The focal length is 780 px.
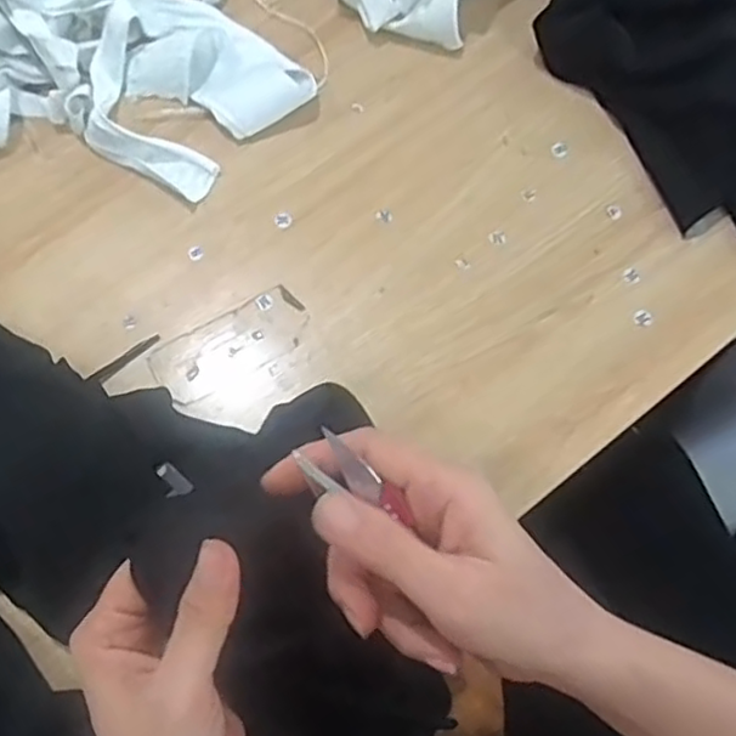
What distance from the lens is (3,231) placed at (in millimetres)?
545

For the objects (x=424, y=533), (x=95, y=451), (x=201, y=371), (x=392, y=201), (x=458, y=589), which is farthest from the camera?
(x=392, y=201)

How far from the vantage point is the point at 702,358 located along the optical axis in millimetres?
538

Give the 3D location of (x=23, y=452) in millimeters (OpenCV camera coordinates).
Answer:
(-214, 53, 453)

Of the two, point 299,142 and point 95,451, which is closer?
point 95,451

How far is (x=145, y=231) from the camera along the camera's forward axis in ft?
1.810

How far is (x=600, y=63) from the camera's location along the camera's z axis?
58.5 cm

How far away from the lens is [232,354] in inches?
20.64

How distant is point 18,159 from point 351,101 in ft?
0.820

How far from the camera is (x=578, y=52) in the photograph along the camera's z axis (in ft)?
1.929

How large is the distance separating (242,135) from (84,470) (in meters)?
0.272

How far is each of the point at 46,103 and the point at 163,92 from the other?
0.287ft

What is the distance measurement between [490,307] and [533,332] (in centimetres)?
3.3

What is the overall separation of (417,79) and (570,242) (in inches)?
6.60

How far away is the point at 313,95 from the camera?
0.579 metres

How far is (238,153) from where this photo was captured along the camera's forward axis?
0.577m

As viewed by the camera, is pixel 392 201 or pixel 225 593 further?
pixel 392 201

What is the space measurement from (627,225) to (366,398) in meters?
0.218

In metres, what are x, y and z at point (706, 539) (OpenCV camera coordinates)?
(0.228, 0.122, 0.558)

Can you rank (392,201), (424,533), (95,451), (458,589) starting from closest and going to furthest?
(458,589), (424,533), (95,451), (392,201)

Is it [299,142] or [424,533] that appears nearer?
[424,533]

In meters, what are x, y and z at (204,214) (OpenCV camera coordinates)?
(-0.120, -0.107, 0.558)

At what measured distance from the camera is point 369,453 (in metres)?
0.295
